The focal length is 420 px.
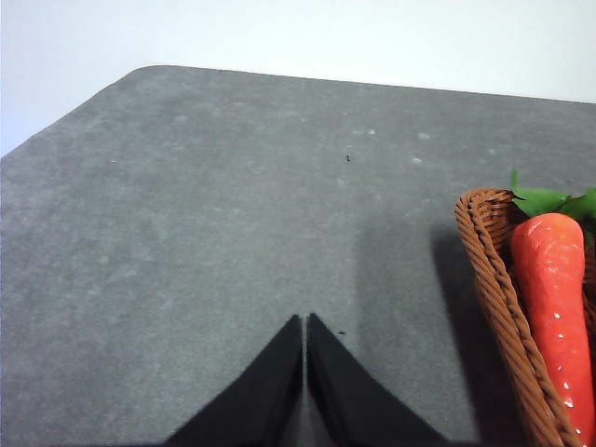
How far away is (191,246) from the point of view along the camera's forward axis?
0.332 m

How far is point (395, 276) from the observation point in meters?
0.321

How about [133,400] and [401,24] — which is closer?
[133,400]

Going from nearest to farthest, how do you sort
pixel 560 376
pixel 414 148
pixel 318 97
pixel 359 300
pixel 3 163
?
pixel 560 376 < pixel 359 300 < pixel 3 163 < pixel 414 148 < pixel 318 97

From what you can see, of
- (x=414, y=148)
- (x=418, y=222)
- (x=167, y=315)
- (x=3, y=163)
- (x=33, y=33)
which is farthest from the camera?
(x=33, y=33)

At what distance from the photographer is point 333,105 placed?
61.9 cm

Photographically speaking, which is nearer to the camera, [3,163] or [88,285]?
[88,285]

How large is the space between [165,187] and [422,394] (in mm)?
286

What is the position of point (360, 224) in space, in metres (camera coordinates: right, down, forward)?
(0.045, 0.002, 0.374)

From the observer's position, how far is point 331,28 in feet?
2.188

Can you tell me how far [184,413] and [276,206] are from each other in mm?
206

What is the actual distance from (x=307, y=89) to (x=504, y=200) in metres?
0.445

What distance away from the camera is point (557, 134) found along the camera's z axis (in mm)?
578

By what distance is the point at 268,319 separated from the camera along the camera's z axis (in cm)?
27.6

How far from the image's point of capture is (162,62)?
2.336 feet

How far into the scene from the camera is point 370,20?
25.83 inches

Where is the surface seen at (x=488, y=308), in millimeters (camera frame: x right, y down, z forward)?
(90, 43, 215)

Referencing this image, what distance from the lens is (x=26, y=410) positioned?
21.5cm

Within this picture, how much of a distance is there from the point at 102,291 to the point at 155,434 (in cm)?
11.4

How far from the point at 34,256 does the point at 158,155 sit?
177 mm

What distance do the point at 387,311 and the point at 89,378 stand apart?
0.185 meters

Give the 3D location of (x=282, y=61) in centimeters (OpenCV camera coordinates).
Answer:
(-4.5, -26.6, 70.1)

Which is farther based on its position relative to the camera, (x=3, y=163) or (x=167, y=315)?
(x=3, y=163)
